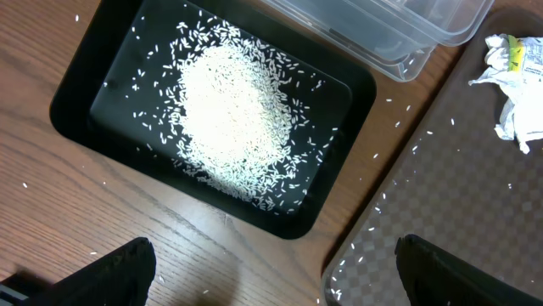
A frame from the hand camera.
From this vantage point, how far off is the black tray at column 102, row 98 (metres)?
0.288 m
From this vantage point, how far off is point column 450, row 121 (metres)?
0.318 m
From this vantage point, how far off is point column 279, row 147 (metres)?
0.303 m
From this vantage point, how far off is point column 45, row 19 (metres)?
0.283 m
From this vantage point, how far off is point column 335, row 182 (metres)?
0.312 m
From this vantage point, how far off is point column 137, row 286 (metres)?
0.086 m
